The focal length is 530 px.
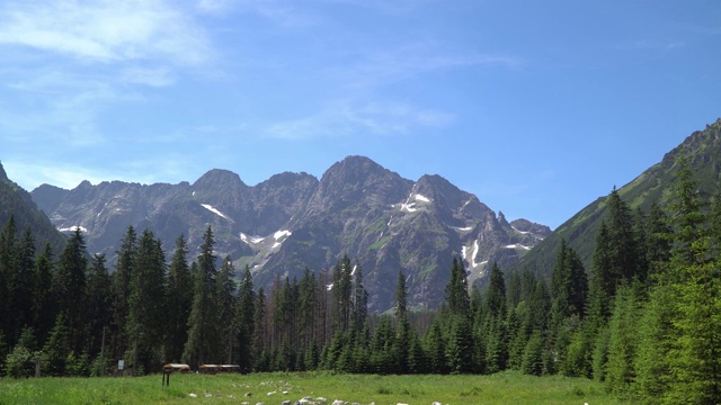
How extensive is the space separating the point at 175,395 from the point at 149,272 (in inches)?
1475

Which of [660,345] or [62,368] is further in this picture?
[62,368]

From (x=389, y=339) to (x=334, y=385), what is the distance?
124 ft

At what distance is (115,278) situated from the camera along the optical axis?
76938mm

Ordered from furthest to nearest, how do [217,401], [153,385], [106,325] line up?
[106,325] → [153,385] → [217,401]

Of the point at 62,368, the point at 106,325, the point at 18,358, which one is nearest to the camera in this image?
the point at 18,358

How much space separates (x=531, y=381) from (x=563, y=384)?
219 inches

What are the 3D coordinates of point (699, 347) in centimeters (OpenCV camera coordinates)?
(1385, 592, 2178)

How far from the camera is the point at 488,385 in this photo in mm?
46094

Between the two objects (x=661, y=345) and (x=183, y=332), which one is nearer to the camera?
(x=661, y=345)

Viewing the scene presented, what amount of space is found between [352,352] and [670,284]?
53688 millimetres

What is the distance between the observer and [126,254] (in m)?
68.7

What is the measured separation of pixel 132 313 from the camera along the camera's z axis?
204 feet

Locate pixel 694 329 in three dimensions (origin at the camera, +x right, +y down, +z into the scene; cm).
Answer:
(1375, 522, 2192)

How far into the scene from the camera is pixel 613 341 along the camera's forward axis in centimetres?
3912

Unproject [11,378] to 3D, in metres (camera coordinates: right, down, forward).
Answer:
(-25.66, 12.98, 39.19)

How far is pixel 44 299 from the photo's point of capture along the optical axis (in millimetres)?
67000

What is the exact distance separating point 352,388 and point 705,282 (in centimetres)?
2425

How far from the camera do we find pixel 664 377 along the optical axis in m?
25.9

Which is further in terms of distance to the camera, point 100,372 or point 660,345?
point 100,372

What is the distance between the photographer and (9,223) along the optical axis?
73.7m

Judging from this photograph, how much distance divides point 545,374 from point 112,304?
60951 mm

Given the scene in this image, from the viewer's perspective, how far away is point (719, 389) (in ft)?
70.4
